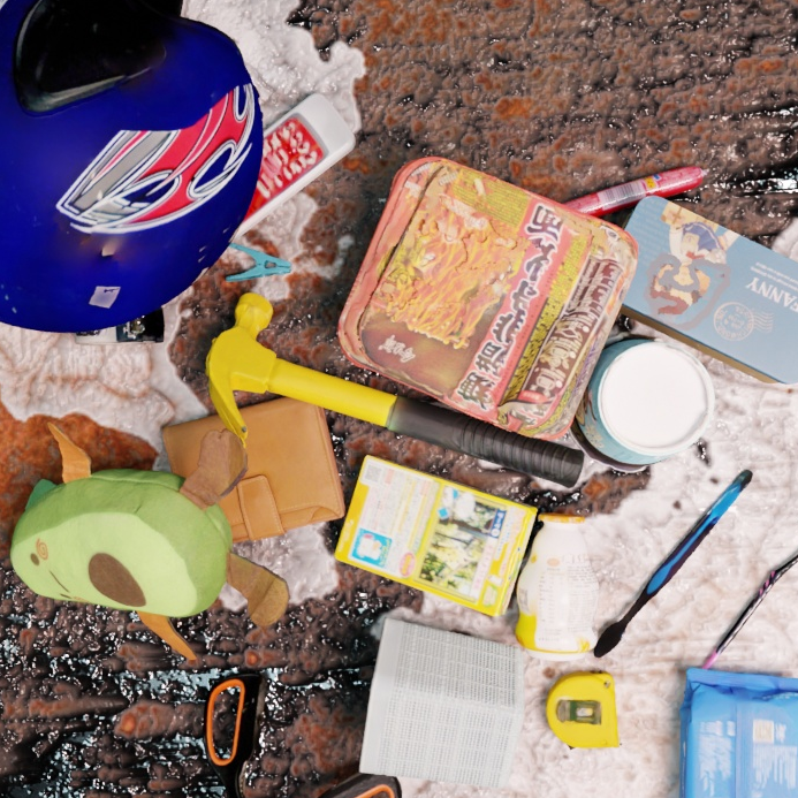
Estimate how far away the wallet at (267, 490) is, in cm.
84.9
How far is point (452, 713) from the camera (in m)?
0.747
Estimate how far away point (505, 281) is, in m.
0.739
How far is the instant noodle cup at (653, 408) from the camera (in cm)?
77.5
